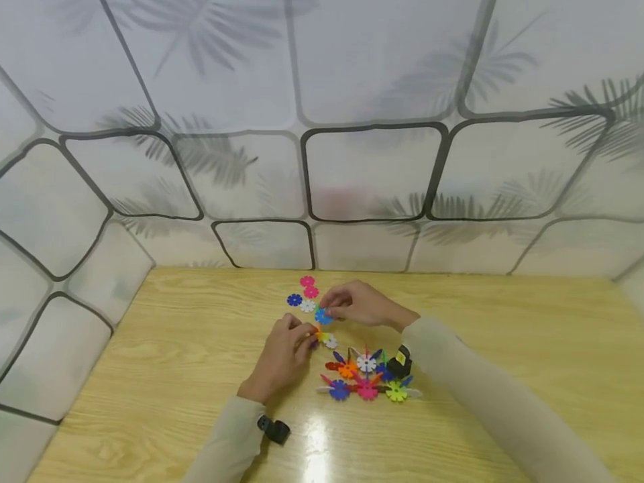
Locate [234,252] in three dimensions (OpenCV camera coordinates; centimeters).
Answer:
(-18.6, 2.6, 67.5)

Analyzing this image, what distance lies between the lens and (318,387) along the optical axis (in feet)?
1.78

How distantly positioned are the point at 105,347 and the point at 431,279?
682mm

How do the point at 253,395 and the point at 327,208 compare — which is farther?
the point at 327,208

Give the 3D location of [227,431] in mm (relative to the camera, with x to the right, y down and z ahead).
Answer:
(-128, 283, 423)

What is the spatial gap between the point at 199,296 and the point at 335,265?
1.008ft

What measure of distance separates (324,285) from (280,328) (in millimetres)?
176

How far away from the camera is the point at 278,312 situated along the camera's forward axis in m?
0.65

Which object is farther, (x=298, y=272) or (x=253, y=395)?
(x=298, y=272)

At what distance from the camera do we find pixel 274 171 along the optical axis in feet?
1.63

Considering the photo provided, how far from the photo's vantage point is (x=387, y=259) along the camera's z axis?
0.67 meters

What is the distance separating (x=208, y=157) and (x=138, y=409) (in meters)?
0.48

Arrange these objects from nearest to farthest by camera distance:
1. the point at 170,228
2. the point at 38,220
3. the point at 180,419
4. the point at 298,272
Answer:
the point at 38,220 → the point at 180,419 → the point at 170,228 → the point at 298,272

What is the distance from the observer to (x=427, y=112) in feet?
1.36

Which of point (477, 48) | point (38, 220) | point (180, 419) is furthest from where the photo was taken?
point (180, 419)

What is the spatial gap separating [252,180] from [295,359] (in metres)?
0.33

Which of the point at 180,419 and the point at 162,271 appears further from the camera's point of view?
the point at 162,271

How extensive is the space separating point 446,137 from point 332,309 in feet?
1.13

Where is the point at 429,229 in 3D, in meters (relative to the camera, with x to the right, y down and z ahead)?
(0.190, -0.024, 0.593)

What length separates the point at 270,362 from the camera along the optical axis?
489 millimetres

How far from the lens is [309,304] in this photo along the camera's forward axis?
0.66m

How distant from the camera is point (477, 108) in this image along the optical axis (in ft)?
1.35

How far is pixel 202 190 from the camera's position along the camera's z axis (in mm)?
530
